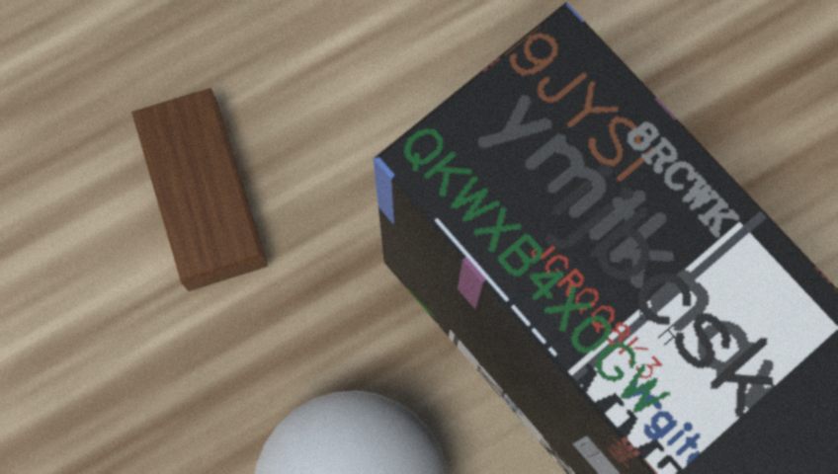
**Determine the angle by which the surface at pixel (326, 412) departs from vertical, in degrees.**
Approximately 40 deg.

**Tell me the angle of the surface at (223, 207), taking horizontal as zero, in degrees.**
Approximately 0 deg.

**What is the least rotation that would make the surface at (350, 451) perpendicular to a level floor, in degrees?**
Approximately 68 deg.

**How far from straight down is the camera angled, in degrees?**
Approximately 13 deg.

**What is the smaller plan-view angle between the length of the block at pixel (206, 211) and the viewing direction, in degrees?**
Approximately 19 deg.

